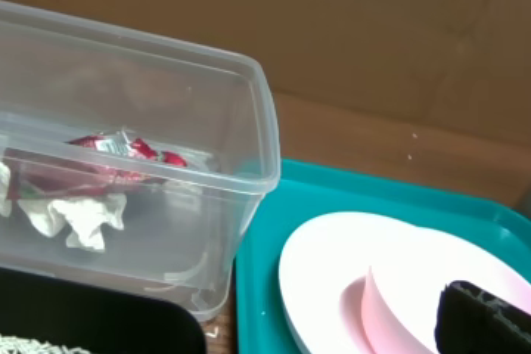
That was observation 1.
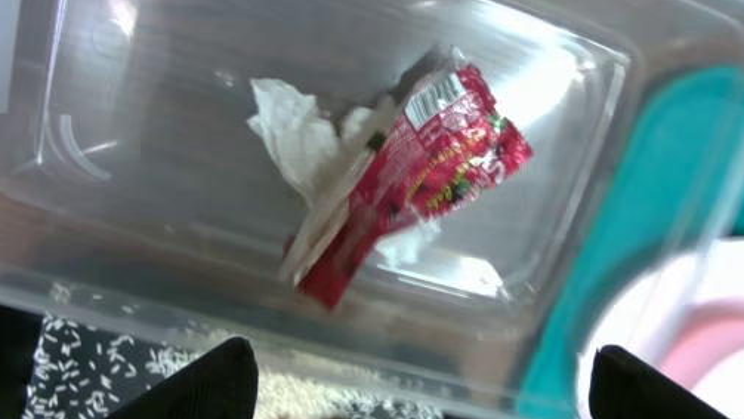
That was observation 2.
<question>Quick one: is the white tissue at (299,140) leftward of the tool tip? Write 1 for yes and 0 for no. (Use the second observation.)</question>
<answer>1</answer>
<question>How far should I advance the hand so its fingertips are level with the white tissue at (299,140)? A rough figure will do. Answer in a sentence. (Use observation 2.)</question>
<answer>Along the tool axis, the white tissue at (299,140) sits beyond the tool tip by 17 centimeters.</answer>
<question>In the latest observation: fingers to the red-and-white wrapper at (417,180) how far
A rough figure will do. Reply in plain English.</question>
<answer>Distance from the fingertips to the red-and-white wrapper at (417,180): 13 centimeters.</answer>
